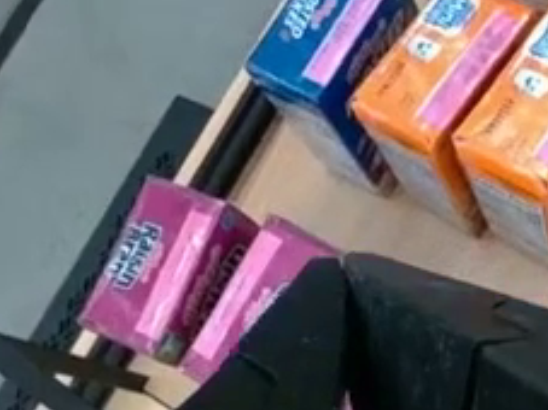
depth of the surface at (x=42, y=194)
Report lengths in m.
1.668

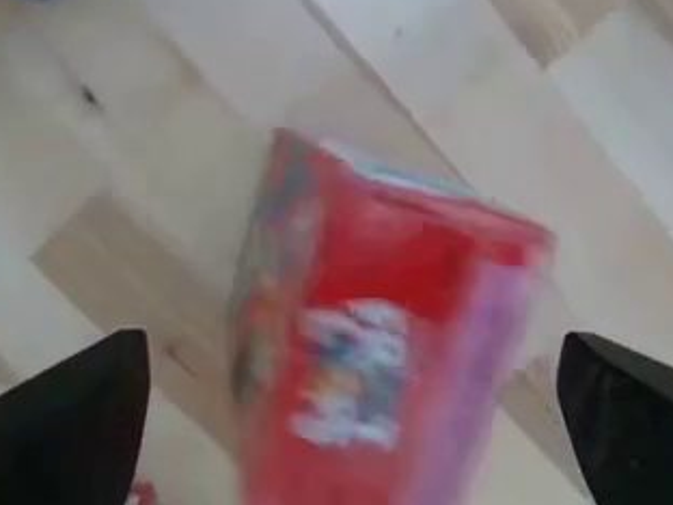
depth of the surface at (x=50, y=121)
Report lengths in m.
0.224

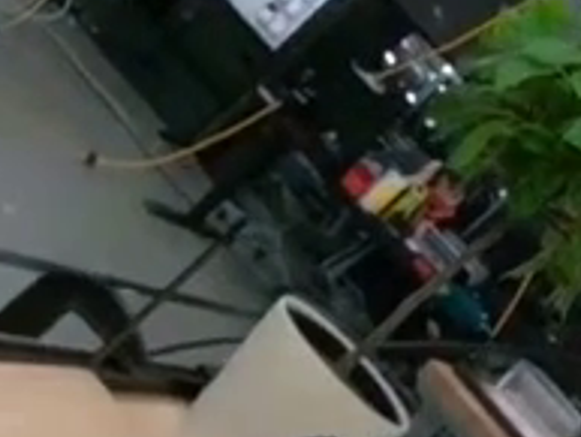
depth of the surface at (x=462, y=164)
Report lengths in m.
0.609

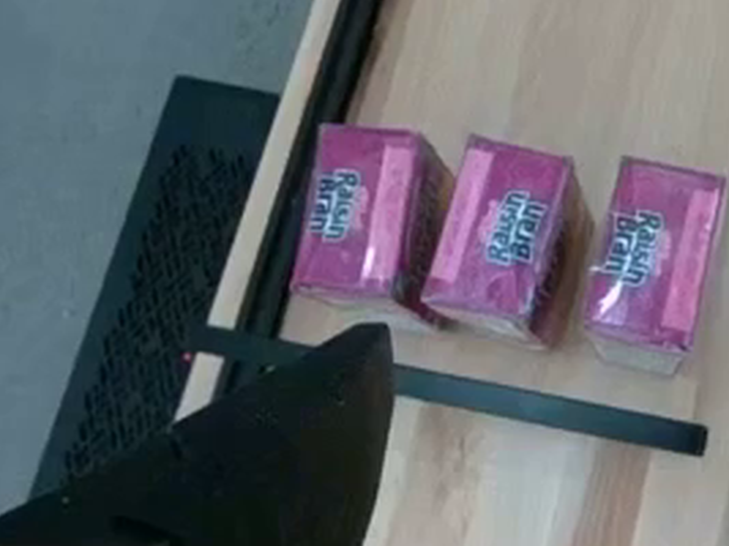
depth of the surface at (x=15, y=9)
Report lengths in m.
1.573

